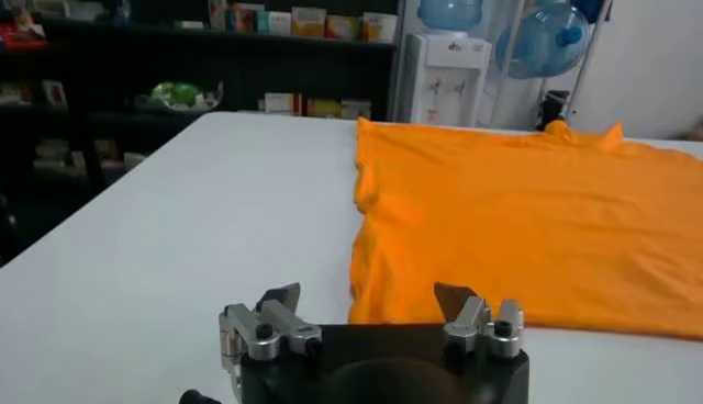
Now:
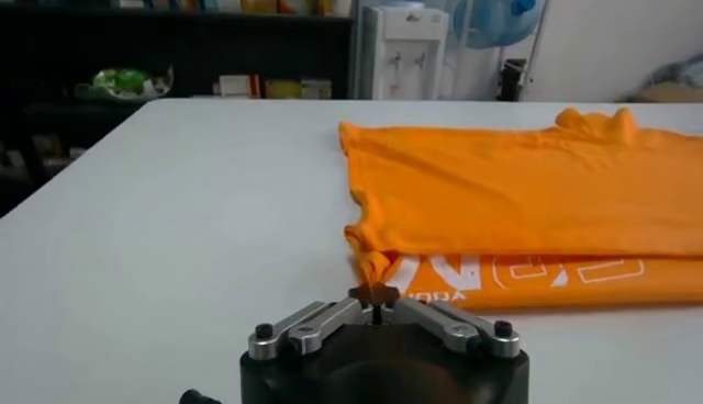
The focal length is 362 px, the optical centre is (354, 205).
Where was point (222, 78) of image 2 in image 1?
[267, 95]
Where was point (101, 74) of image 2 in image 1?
[159, 86]
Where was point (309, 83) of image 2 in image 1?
[349, 104]
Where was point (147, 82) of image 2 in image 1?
[199, 96]
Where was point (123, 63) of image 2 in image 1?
[179, 78]
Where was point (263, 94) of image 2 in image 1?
[304, 112]
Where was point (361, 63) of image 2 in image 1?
[401, 87]
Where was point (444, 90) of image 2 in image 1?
[482, 118]
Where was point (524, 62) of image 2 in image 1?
[567, 93]
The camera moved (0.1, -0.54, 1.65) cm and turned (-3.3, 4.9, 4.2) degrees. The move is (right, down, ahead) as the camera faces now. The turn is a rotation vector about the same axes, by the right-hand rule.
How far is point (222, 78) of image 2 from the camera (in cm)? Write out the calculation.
Same point in image 1: (267, 95)
Lens distortion: small
Corrected for the turn = (267, 95) rotated by (3.3, -4.9, -4.2) degrees = (222, 77)
Shift in y = 77 - 78 = -1 px, too small to triangulate
Depth by eye: about 166.2 cm
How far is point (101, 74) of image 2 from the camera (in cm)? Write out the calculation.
Same point in image 1: (159, 86)
Lens distortion: small
Corrected for the turn = (159, 86) rotated by (3.3, -4.9, -4.2) degrees = (103, 72)
Shift in x = 103 - 101 = 2 px, too small to triangulate
Depth by eye: about 149.1 cm
